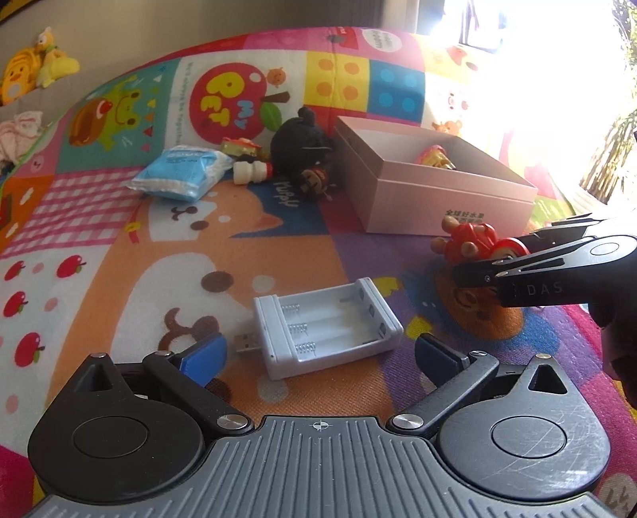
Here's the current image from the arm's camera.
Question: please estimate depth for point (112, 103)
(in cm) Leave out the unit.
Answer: 32.8

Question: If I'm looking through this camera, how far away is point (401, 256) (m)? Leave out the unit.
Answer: 0.243

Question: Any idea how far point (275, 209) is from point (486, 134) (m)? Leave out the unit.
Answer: 0.451

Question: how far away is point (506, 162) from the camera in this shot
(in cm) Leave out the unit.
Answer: 50.1

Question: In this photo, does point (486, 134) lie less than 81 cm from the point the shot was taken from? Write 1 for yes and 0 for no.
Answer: 1

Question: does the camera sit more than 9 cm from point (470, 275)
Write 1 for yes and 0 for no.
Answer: 1

